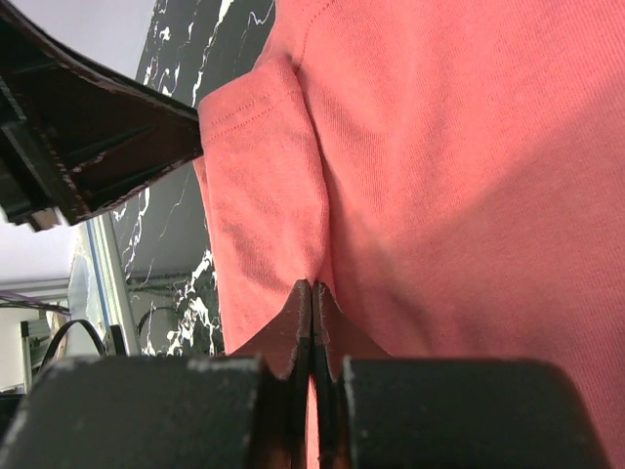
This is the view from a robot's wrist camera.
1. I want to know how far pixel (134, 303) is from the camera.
Approx. 38.5 centimetres
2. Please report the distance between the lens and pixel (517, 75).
Approx. 10.3 centimetres
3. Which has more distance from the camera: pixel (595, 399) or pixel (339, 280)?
Pixel (339, 280)
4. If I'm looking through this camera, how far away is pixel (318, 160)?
Approx. 15.6 centimetres
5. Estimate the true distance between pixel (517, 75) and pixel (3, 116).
Approx. 17.4 centimetres
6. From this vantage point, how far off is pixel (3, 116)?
Approx. 13.9 centimetres
